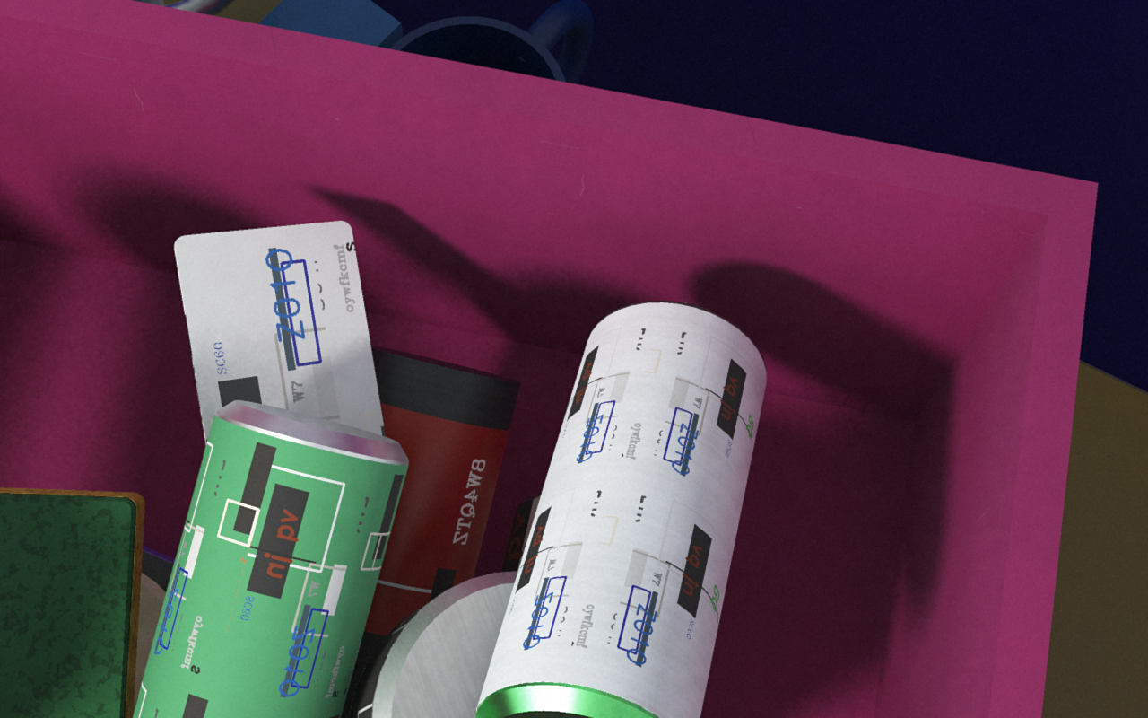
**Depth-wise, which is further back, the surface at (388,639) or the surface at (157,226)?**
The surface at (157,226).

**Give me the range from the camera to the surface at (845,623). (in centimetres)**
About 55.5 centimetres.

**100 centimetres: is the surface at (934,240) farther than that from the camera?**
No.

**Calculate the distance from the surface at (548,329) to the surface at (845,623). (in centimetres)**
About 14.3 centimetres.

